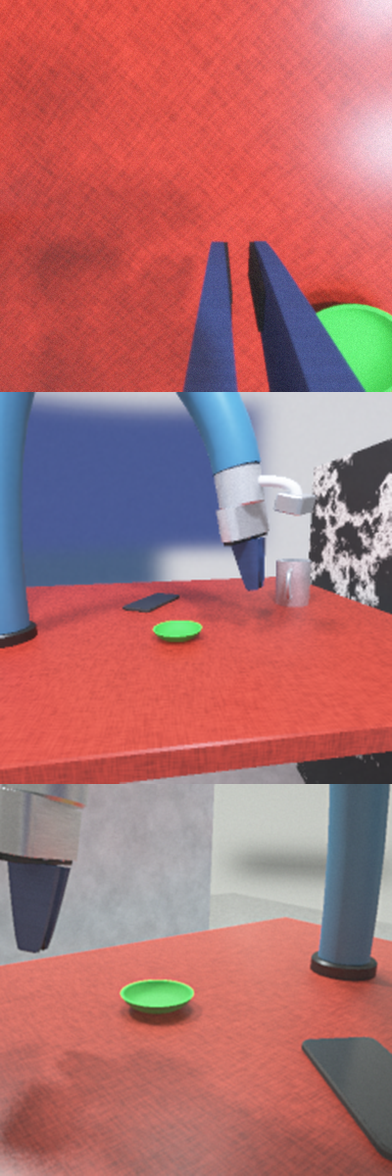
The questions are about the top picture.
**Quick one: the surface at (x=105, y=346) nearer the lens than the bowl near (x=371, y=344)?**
No.

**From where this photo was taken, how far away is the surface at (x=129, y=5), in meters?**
Approx. 0.180 m.

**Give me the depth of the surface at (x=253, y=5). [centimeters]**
Approx. 16.9 cm.

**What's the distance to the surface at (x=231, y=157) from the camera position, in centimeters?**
Approx. 19.3 cm.

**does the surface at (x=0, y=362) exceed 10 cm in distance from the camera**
Yes.

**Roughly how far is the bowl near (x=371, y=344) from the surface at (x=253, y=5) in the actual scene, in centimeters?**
Approx. 23.9 cm.

